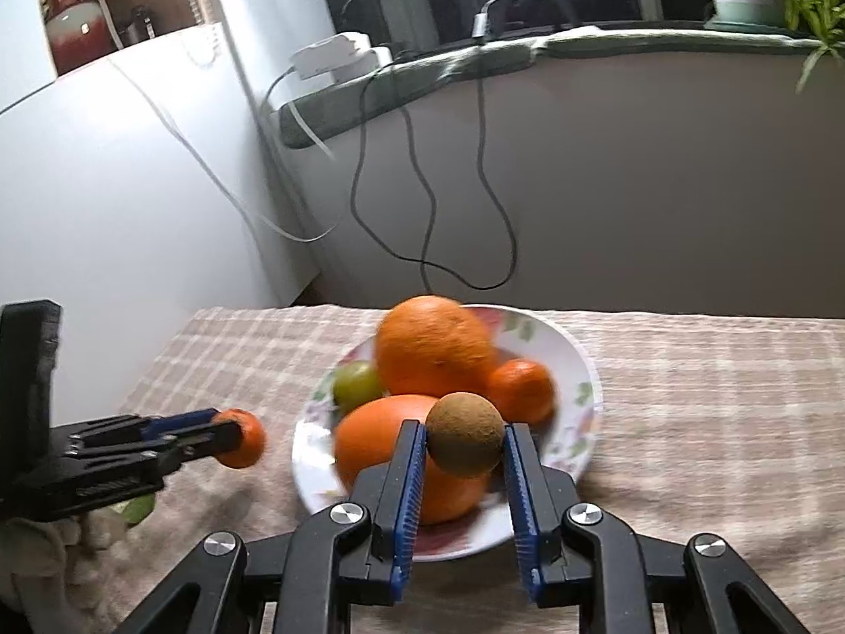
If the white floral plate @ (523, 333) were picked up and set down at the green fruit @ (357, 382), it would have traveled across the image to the left.
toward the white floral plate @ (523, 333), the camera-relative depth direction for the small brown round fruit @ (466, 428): farther
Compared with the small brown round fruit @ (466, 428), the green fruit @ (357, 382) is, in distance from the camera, farther.
